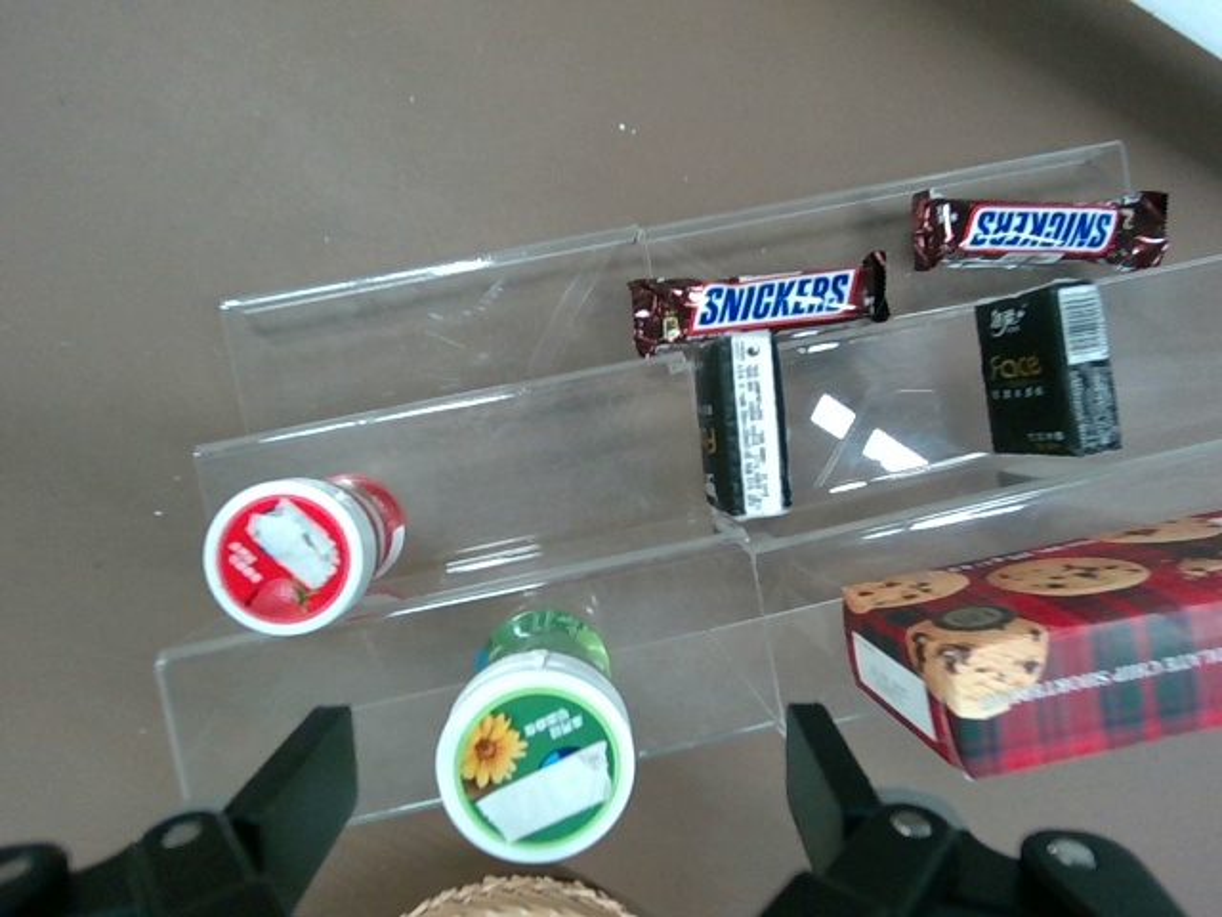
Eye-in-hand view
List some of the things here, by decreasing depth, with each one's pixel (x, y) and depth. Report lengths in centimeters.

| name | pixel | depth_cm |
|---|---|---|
| clear acrylic display rack | [533, 461] | 43.0 |
| Snickers candy bar | [1129, 232] | 40.9 |
| Snickers candy bar | [667, 312] | 40.0 |
| small black box | [1045, 350] | 30.9 |
| Snickers candy bar | [737, 377] | 29.5 |
| red white plastic jar | [291, 556] | 25.4 |
| red plaid cookie box | [1112, 640] | 21.3 |
| green white plastic jar | [535, 759] | 19.9 |

